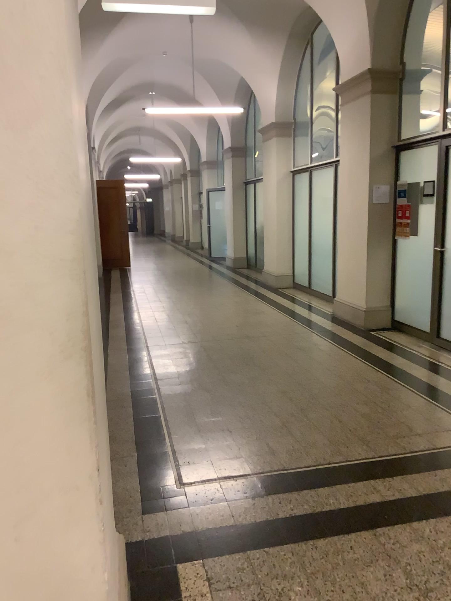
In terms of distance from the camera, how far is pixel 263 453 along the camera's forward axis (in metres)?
3.11

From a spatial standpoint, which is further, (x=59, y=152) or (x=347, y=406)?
(x=347, y=406)

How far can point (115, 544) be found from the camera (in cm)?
151

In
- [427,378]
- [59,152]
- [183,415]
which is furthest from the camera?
[427,378]

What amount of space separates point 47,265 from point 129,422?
275 cm

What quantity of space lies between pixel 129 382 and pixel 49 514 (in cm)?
332

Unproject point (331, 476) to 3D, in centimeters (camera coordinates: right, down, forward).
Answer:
(60, 103, 282)

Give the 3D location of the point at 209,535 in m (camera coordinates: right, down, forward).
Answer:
(-0.07, 1.13, 2.34)

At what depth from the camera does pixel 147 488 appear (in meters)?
2.72

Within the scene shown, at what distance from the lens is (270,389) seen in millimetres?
4188

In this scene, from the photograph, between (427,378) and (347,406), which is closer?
(347,406)

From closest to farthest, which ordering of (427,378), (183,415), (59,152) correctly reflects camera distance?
1. (59,152)
2. (183,415)
3. (427,378)

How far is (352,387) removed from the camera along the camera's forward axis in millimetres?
4184

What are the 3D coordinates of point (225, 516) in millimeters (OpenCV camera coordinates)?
(5, 1102, 2473)

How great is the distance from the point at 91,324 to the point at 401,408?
3145 mm

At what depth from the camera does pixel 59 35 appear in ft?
3.24

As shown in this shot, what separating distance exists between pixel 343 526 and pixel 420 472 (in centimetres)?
72

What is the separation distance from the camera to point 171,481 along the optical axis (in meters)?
2.79

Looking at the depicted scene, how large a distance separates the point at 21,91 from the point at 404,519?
243 cm

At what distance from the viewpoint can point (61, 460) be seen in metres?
1.11

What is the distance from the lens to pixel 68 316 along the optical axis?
42.0 inches

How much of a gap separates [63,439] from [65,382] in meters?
0.13
